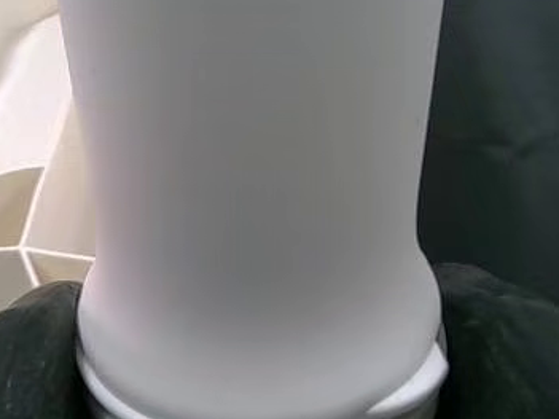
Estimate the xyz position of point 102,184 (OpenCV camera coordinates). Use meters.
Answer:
(-0.018, -0.003, 0.064)

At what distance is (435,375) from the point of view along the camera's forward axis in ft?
0.234

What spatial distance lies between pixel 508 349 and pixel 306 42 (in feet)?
0.127

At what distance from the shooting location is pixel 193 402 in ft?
0.211

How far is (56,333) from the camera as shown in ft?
0.235

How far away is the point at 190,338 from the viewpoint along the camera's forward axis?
64 millimetres

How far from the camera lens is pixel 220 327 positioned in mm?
64

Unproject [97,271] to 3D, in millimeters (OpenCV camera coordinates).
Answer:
(-21, 7, 71)

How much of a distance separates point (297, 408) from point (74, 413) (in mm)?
26

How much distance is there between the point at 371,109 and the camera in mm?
61

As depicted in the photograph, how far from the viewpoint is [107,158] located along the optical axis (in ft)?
0.204

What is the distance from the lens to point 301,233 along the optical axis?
0.061m

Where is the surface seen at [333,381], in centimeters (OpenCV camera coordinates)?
(0.5, 1.7, 6.5)

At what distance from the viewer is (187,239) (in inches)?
2.39

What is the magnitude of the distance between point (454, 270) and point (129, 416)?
46mm

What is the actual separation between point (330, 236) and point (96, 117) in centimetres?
2.6
